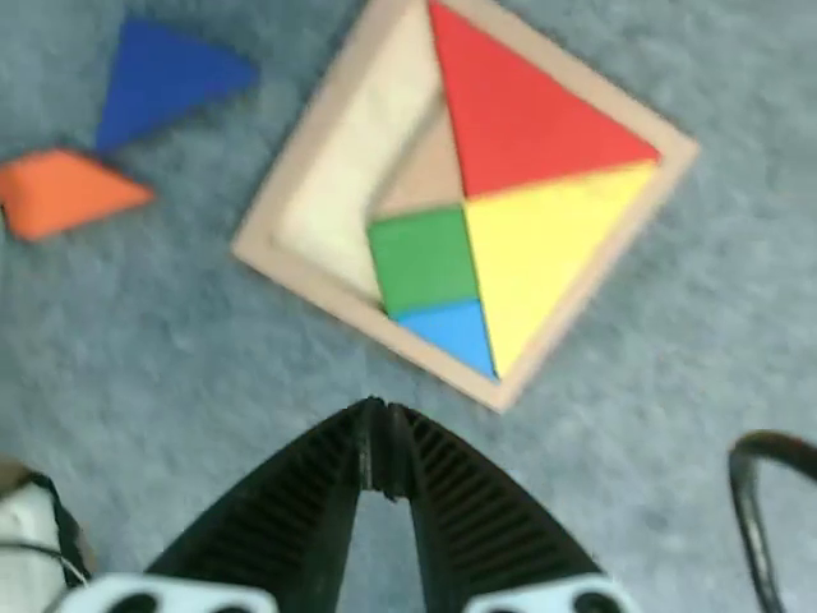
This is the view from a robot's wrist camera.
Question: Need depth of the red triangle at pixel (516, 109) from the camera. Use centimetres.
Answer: ~19.5 cm

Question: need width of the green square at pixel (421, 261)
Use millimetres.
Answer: ~34 mm

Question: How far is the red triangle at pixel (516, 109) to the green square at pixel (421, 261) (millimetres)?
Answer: ~61 mm

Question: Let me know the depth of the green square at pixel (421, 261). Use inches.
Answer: ~8.2 in

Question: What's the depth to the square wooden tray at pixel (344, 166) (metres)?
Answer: ~0.207 m

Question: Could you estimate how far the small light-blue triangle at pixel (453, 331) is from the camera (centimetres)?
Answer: ~21.7 cm

